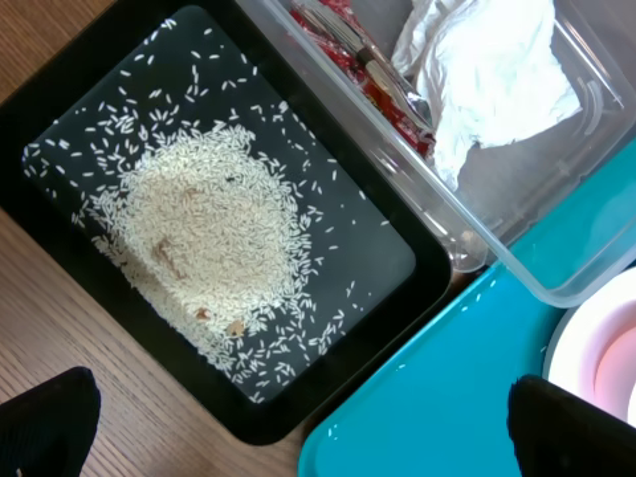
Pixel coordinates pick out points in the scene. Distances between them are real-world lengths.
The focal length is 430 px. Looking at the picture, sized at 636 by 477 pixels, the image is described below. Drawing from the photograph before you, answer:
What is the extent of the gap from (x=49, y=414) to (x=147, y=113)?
25.5cm

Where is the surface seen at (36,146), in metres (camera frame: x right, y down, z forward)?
(-0.192, -0.063, 0.286)

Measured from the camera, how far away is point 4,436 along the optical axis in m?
0.065

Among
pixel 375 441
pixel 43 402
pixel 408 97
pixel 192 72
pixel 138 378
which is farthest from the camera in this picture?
pixel 375 441

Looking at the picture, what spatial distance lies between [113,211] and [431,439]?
29.5cm

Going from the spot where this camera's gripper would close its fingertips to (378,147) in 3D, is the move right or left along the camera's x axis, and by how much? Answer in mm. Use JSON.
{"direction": "right", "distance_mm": 44}

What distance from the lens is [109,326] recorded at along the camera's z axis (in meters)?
0.307

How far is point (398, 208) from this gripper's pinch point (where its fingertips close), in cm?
22.3

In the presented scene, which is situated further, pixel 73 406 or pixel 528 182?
pixel 528 182

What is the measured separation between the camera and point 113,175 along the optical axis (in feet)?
0.962

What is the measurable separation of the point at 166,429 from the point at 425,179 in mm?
262

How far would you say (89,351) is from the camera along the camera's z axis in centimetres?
30.8

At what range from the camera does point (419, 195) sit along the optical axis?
30.0 centimetres

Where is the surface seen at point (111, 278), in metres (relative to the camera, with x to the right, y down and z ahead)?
(-0.146, 0.029, 0.300)

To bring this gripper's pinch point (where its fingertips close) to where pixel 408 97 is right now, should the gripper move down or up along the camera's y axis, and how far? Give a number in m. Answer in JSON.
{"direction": "up", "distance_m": 0.119}

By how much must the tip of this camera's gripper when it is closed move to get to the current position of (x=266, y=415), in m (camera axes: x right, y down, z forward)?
(-0.034, 0.097, 0.221)

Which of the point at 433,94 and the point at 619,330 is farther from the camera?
the point at 619,330

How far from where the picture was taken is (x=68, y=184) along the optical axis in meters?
0.291

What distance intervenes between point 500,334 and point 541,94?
0.592 feet

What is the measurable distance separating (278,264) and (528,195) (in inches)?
7.56

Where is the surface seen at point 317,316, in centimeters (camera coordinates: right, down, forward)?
(-0.1, 5.7, 32.0)

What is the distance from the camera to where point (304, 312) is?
1.044ft

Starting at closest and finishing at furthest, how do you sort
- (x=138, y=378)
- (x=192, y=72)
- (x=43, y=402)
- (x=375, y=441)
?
1. (x=43, y=402)
2. (x=192, y=72)
3. (x=138, y=378)
4. (x=375, y=441)

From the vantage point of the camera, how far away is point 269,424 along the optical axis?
0.307 metres

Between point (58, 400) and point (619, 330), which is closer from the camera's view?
point (58, 400)

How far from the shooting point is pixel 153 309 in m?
0.306

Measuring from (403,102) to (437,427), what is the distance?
0.811 ft
